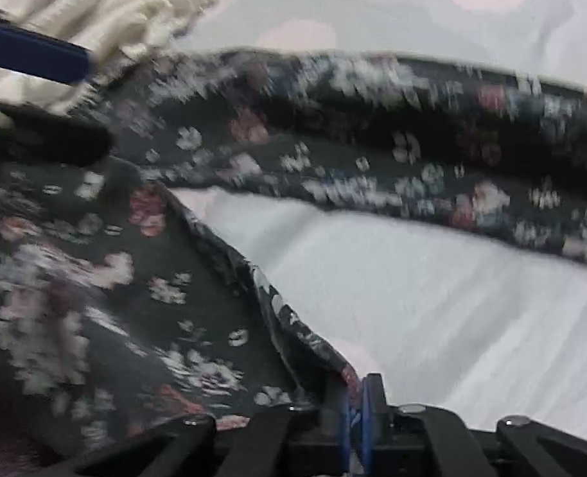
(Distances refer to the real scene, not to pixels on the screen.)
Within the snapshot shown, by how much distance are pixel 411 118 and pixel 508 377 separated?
0.149 m

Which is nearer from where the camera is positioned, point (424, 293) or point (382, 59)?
point (424, 293)

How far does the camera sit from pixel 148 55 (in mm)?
409

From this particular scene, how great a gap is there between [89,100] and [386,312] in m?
0.317

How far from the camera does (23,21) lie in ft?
1.237

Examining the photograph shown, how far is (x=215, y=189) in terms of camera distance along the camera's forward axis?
0.944ft

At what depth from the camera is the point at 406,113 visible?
0.258 meters

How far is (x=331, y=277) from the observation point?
23.5 cm

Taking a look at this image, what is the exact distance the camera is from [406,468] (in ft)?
0.269

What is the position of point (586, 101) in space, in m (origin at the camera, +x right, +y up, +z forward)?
(0.158, 0.078, 0.220)

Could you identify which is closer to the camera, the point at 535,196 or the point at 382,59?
the point at 535,196

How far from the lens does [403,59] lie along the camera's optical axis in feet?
0.901

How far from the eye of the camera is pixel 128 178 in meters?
0.295

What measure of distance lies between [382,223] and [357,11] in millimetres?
233

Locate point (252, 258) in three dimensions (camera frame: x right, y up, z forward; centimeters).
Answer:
(-2.2, -1.0, 25.2)

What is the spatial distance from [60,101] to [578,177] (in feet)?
1.383

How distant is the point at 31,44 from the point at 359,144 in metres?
0.188

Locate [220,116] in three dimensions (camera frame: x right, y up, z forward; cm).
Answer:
(-5.0, 8.1, 31.1)

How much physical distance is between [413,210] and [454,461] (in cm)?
18.7

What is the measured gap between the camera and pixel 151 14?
1.337ft

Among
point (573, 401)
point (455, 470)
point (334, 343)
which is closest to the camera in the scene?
point (455, 470)

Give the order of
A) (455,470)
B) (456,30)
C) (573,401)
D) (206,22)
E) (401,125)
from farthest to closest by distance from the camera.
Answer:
(206,22)
(456,30)
(401,125)
(573,401)
(455,470)

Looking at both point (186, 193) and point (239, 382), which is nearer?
point (239, 382)
